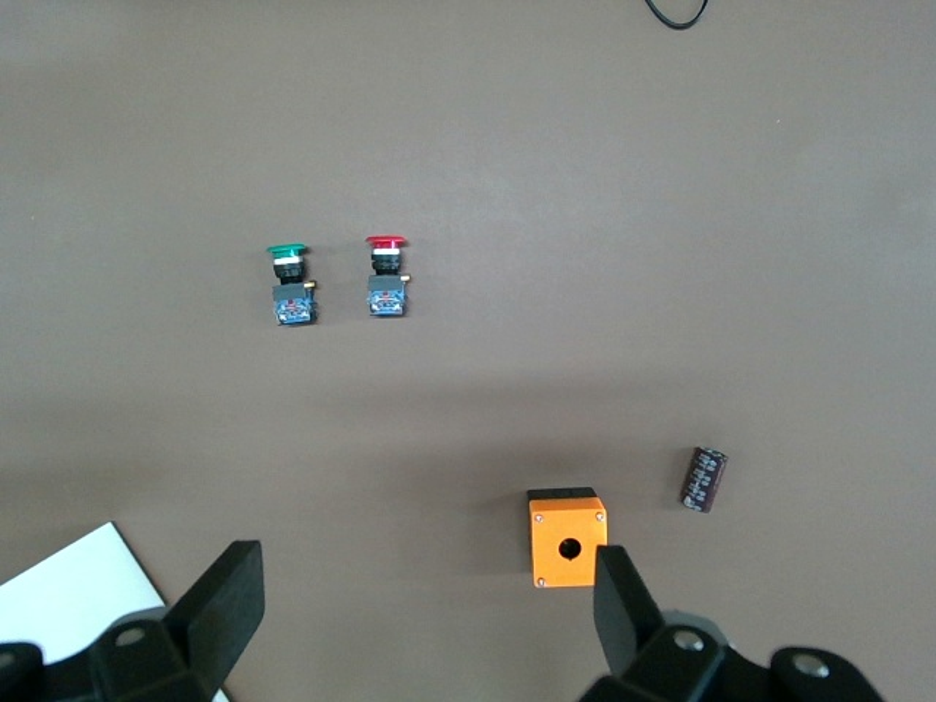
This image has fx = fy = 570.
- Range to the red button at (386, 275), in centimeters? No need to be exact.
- 56cm
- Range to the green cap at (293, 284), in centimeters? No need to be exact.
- 56cm
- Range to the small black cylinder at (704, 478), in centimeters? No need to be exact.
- 58cm
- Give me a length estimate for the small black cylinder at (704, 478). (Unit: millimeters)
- 67mm
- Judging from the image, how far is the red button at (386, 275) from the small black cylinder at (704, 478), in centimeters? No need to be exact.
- 38cm
